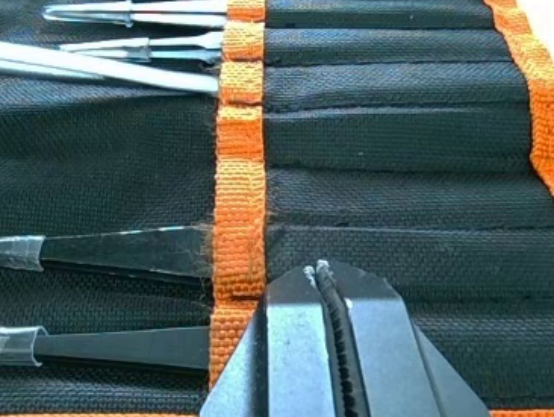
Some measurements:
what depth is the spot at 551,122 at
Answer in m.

Roughly 0.129 metres.

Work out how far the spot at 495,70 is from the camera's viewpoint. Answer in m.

0.139 metres from the camera.

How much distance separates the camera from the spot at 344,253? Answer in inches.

Maybe 4.3 inches.

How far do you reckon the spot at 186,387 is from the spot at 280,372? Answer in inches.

Roughly 1.6 inches in a straight line.

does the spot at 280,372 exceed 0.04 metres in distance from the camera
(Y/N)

Y

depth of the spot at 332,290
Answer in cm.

Estimated at 8.1 centimetres.

